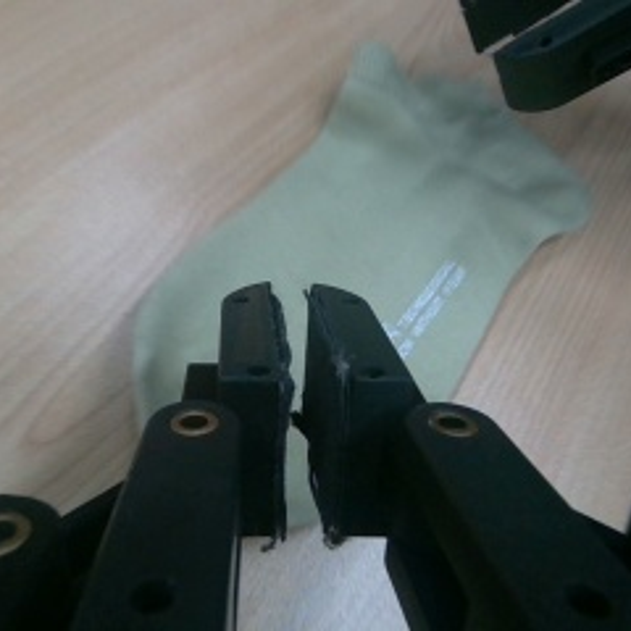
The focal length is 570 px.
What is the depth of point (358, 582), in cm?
12.7
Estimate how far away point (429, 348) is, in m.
0.16
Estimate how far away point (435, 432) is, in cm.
6.9
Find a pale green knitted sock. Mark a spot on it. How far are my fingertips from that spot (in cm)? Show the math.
Where the fingertips would meet: at (285, 353), depth ~ 11.4 cm
Pale green knitted sock: at (424, 195), depth ~ 18.4 cm
Forward = object depth - fingertip depth = 18.4 - 11.4 = 7.0 cm
Right of the fingertips ~ 5.1 cm
Down from the fingertips ~ -4.6 cm
Total distance = sqrt(forward**2 + right**2 + down**2) = sqrt(7.0**2 + 5.1**2 + (-4.6)**2) = 9.8 cm
